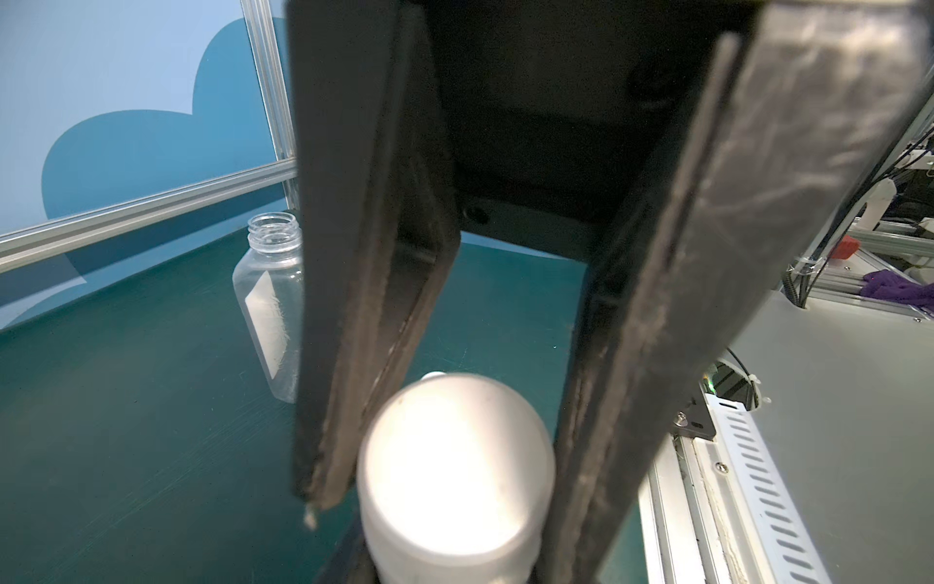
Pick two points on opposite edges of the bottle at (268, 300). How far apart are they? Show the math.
Physical size ≈ 13.5 cm
Edge pixels: (268, 212), (268, 380)
Apparent size = 380 − 212 = 168 px
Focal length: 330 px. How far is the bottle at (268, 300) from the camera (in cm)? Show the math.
Distance = focal length × physical size / apparent size = 330 × 13.5 / 168 = 26.5 cm
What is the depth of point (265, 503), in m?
0.242
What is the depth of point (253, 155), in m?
0.629
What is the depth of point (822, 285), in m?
0.542
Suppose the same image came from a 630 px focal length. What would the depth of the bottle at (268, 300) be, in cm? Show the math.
Distance = focal length × physical size / apparent size = 630 × 13.5 / 168 = 50.6 cm
